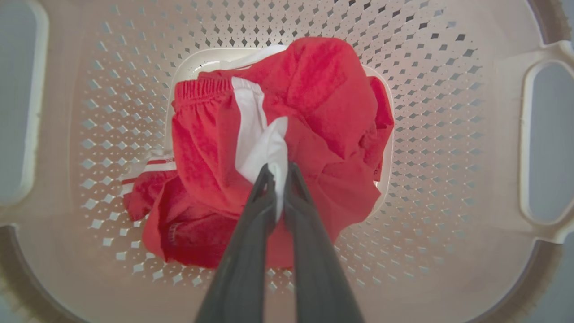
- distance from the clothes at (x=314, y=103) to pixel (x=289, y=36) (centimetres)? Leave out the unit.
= 9.7
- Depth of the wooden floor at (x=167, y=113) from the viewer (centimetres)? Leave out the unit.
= no wooden floor in this image
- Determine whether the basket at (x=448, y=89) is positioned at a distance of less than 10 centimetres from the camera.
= nope
